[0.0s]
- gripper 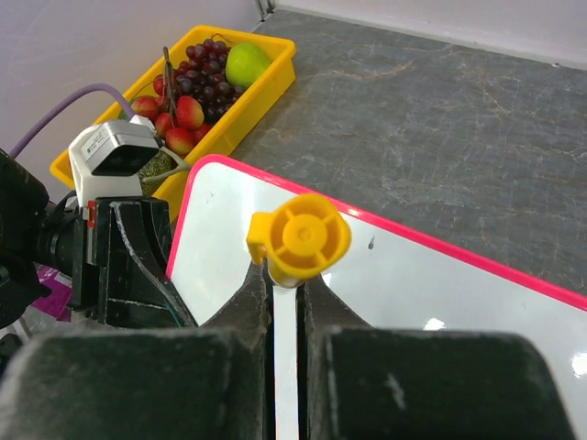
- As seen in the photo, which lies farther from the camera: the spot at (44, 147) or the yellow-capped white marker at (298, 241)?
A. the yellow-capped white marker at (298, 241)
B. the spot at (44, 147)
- B. the spot at (44, 147)
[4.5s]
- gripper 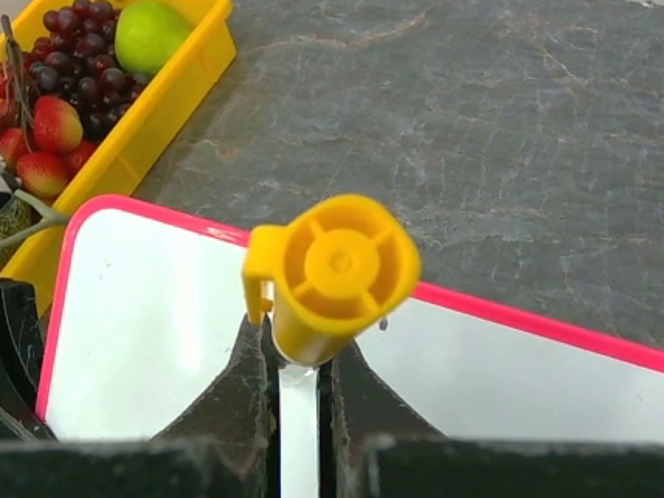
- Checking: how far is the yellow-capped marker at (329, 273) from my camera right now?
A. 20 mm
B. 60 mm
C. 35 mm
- B. 60 mm
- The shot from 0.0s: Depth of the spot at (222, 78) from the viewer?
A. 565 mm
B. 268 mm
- A. 565 mm
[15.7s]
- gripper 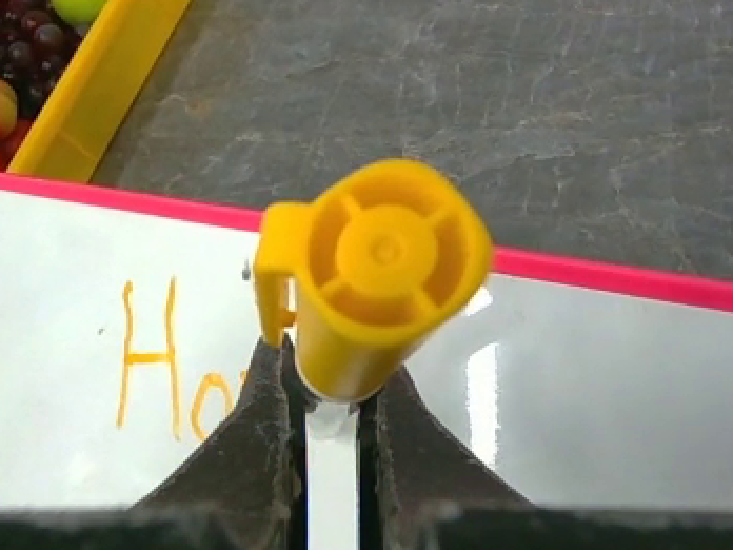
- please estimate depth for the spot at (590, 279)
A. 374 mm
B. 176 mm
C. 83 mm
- B. 176 mm
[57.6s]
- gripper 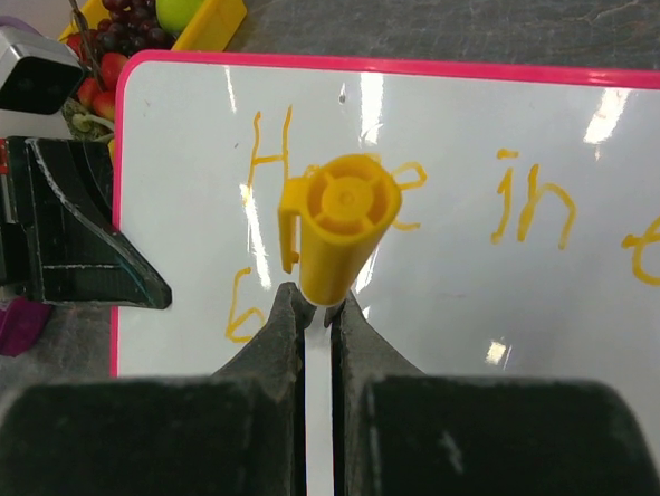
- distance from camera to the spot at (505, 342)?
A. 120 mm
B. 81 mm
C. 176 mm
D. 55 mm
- C. 176 mm
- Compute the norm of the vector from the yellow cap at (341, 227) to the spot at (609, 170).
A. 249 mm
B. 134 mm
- B. 134 mm
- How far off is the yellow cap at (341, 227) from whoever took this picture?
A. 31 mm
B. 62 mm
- B. 62 mm
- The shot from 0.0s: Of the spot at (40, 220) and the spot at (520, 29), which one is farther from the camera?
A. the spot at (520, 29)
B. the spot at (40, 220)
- A. the spot at (520, 29)
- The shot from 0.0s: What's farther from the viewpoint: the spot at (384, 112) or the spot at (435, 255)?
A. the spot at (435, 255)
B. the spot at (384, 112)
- B. the spot at (384, 112)
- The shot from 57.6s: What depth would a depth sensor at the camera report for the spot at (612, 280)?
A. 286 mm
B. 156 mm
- B. 156 mm
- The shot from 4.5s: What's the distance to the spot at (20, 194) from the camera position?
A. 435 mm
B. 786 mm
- A. 435 mm
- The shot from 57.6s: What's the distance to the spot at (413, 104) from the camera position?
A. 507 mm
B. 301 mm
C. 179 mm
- C. 179 mm
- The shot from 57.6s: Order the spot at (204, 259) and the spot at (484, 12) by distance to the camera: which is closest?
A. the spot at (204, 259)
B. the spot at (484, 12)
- A. the spot at (204, 259)
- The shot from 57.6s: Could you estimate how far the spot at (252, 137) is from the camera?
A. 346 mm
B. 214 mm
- B. 214 mm
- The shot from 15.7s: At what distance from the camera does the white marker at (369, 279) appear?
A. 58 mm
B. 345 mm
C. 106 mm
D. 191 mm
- A. 58 mm
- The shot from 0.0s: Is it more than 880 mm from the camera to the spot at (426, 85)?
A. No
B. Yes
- A. No
